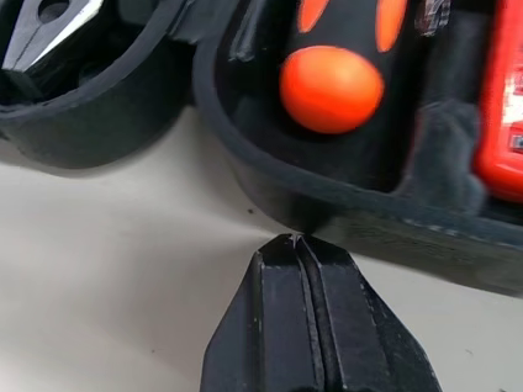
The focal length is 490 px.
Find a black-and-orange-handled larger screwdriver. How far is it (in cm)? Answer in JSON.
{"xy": [348, 22], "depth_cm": 9.5}
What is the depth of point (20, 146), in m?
0.105
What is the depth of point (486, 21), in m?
0.106
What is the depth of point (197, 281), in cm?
10.3
